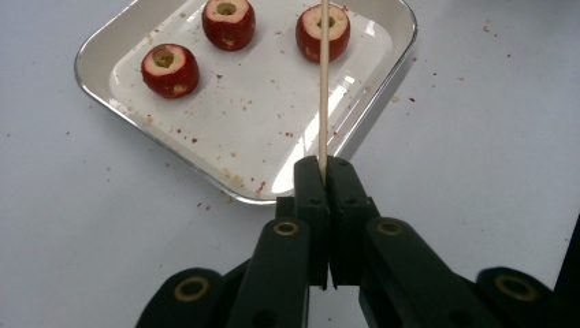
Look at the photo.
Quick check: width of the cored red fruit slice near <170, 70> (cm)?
2.9 centimetres wide.
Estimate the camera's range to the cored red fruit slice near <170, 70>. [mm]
Its depth is about 151 millimetres.
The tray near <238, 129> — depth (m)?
Its depth is about 0.159 metres.
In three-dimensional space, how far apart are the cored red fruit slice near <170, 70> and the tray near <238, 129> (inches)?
That's roughly 1.8 inches.
